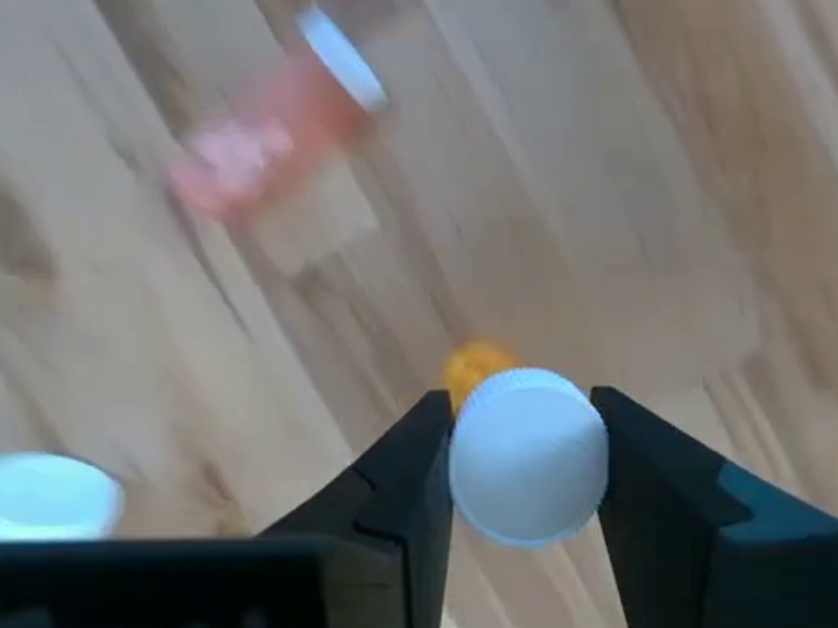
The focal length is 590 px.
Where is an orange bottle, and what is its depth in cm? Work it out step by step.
Pixel: (260, 146)
Opposite edges: (204, 213), (354, 48)
Apparent size = sqrt((354 - 204)^2 + (213 - 48)^2) = 223 px
True size ≈ 6.9 cm
Depth = focal length * true size / apparent size = 590 * 6.9 / 223 = 18.3 cm
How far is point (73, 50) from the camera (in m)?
0.18
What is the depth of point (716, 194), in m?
0.17
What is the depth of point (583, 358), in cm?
18.0
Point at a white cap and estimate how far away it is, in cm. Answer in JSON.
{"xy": [526, 451], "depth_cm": 9.1}
